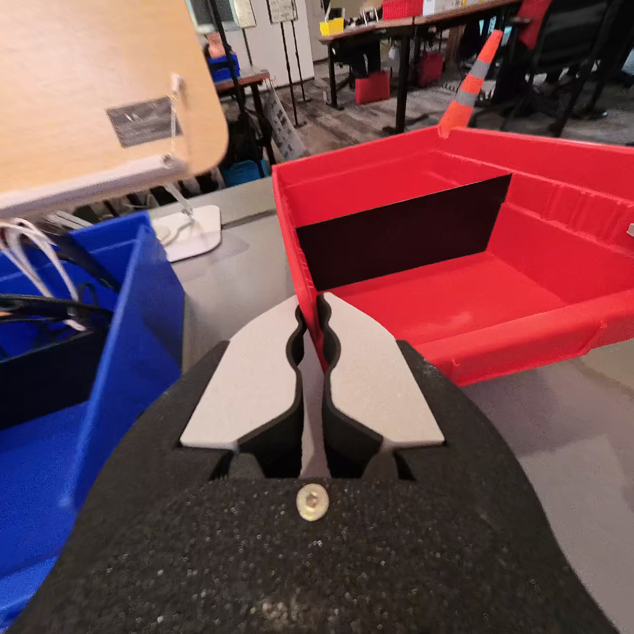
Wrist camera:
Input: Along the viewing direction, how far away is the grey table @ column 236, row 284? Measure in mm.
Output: About 344 millimetres.
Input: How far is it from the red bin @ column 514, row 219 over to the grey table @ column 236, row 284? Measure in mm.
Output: About 302 millimetres.
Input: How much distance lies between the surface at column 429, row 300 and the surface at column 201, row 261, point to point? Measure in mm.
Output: About 320 millimetres.
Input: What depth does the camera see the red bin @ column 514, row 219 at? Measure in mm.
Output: About 235 millimetres.
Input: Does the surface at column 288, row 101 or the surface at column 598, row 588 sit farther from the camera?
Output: The surface at column 288, row 101.
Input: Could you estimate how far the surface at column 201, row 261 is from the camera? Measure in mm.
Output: About 393 millimetres.
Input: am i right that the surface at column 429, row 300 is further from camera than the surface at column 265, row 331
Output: Yes.
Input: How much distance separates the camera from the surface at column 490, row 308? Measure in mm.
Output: About 219 millimetres.
